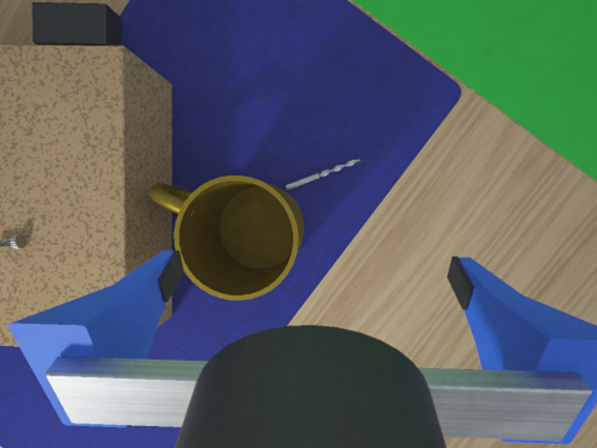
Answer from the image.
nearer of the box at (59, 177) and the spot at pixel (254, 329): the box at (59, 177)
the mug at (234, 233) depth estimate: 31.3 centimetres
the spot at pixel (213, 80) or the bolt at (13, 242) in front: the bolt at (13, 242)
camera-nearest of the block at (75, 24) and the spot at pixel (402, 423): the spot at pixel (402, 423)
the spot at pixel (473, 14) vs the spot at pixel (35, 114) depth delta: 92.2 centimetres
